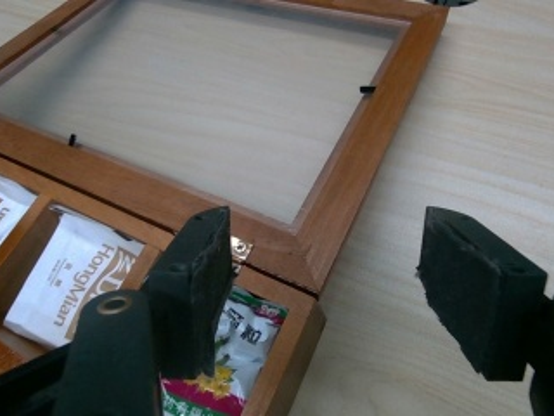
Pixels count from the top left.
farther from camera (the point at (199, 85) vs the point at (99, 179)): the point at (199, 85)
the point at (392, 390) depth value: 158 mm
point-to-point distance the point at (270, 111)–the point at (99, 179): 107 mm
viewer distance to the point at (511, 196): 181 mm
the point at (305, 52) depth estimate: 246 mm
viewer distance to the point at (270, 111): 232 mm
3D dist the point at (305, 52) to the point at (511, 196): 152 mm
point-to-point distance the point at (392, 390)–the point at (354, 189): 88 mm
